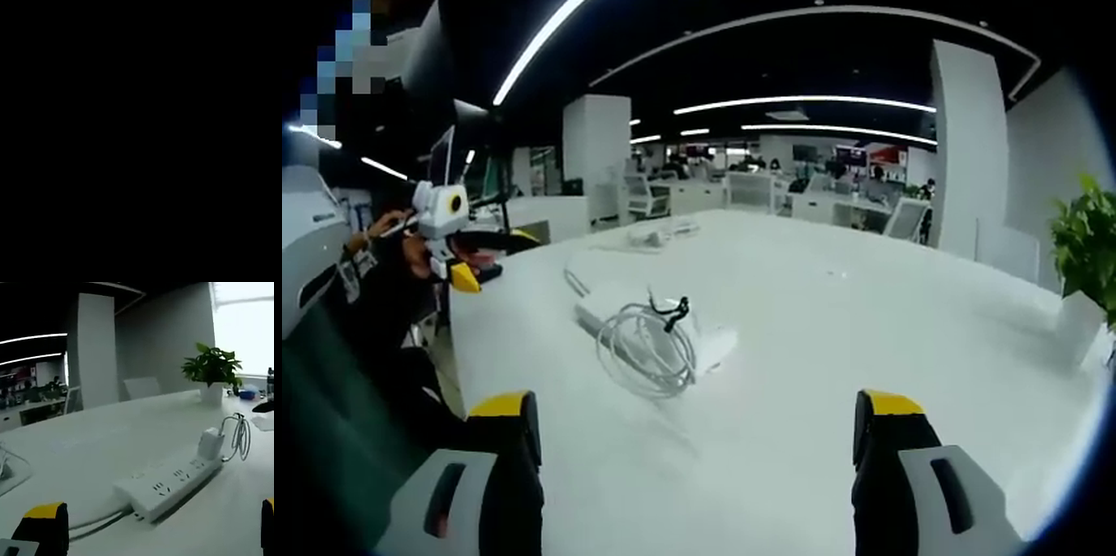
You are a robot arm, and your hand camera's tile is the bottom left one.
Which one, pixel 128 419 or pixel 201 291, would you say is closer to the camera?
pixel 128 419

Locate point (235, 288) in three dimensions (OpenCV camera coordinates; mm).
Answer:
(1340, -1936, 1696)

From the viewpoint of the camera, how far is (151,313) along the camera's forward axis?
9.854 ft

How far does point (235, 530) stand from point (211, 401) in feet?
3.070

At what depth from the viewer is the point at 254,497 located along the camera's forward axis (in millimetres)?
199

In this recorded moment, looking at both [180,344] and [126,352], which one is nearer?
[180,344]

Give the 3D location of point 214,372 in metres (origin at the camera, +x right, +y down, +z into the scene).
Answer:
(0.418, -0.263, 0.865)

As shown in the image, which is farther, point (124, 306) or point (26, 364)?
point (26, 364)

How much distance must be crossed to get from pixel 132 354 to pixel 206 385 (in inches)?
120.05

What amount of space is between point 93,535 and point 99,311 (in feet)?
10.692

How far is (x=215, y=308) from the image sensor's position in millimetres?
2057

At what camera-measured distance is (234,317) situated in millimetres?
1887

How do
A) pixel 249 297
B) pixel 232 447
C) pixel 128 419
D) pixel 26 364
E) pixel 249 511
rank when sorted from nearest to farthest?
1. pixel 249 511
2. pixel 232 447
3. pixel 128 419
4. pixel 249 297
5. pixel 26 364

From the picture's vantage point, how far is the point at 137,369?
12.132 feet

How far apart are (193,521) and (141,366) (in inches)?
140.96

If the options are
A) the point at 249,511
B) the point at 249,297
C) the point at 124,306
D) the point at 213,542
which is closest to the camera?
the point at 213,542

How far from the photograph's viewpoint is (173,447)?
0.424 metres

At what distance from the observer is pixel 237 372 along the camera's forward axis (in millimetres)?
2111

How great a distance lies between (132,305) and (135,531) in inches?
164.74

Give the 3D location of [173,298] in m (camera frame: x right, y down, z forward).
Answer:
(0.566, -2.163, 2.532)

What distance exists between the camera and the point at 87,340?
2.646 m

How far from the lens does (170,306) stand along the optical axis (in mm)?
2614

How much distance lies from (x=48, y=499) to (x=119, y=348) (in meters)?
4.263
